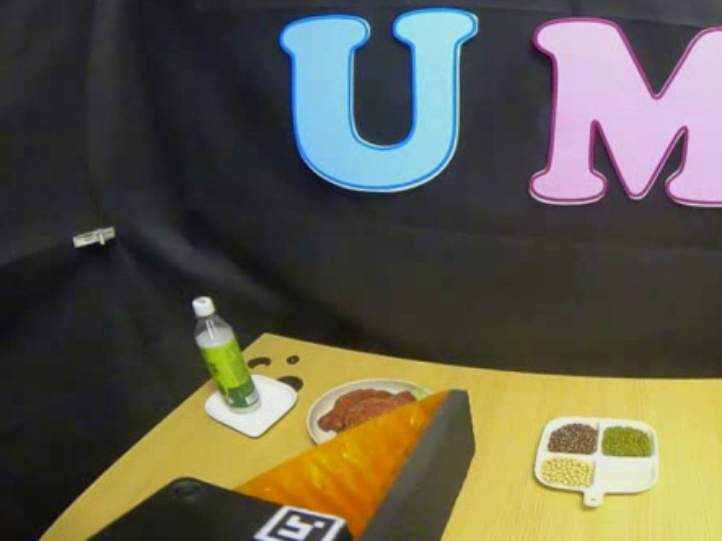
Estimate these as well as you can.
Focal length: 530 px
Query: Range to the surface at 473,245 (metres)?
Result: 0.89 m.
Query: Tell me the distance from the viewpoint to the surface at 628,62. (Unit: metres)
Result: 0.67 m.
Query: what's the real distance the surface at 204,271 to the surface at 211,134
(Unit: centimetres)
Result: 33 cm.
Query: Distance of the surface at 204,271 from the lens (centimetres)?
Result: 119 cm.
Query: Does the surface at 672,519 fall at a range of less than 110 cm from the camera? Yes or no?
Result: Yes.
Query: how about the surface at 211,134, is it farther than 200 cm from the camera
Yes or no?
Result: No.
